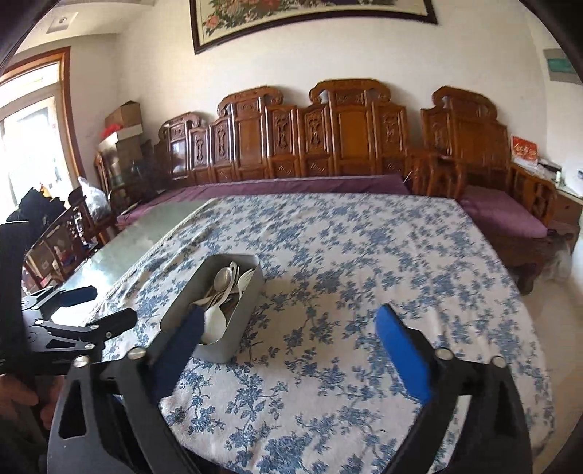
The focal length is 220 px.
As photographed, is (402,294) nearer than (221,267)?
Yes

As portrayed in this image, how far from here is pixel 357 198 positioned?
73.1 cm

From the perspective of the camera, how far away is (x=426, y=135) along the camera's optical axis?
1.077m

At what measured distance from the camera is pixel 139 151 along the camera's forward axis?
1.651m

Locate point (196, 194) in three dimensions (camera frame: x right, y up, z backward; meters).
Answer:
(-0.658, 0.359, -1.448)

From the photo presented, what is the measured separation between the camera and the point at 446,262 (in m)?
0.401

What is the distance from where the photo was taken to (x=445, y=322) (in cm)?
28.6

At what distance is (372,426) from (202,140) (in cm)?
189.9

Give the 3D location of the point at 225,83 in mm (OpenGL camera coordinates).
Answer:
(-493, 1227, -1318)

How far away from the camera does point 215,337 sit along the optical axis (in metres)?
0.312

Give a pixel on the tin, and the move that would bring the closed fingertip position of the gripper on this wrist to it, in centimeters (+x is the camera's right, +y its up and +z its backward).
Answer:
[248, 303], offset (-7.0, -5.7, -22.7)

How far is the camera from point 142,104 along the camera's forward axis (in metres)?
1.534

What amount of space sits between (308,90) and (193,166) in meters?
1.081

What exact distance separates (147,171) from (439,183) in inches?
84.44

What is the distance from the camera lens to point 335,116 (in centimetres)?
121.9

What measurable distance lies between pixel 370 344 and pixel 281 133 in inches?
55.41

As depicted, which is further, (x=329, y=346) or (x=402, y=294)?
(x=402, y=294)

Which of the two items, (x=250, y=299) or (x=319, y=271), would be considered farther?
(x=319, y=271)
